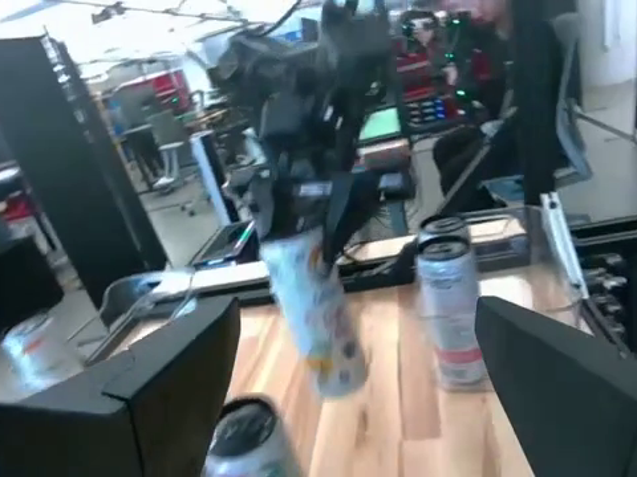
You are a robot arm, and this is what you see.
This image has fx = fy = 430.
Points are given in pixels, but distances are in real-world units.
Q1. What's the straight distance from point <53, 80> over to point <78, 85>?
A1. 28 centimeters

Q2. What's the straight distance from point <235, 51> over to point <179, 145>?
A2. 479 centimeters

Q3. What's the straight distance from point <129, 40> over to point <450, 294>?
A3. 525 centimeters

